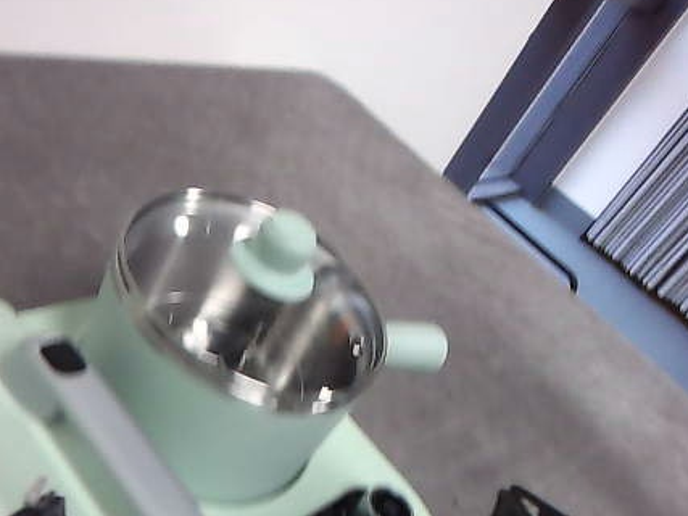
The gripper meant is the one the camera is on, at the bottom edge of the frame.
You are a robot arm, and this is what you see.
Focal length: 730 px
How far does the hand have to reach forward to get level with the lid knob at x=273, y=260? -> Roughly 26 cm
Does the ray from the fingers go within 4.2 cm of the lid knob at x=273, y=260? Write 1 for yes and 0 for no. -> 1
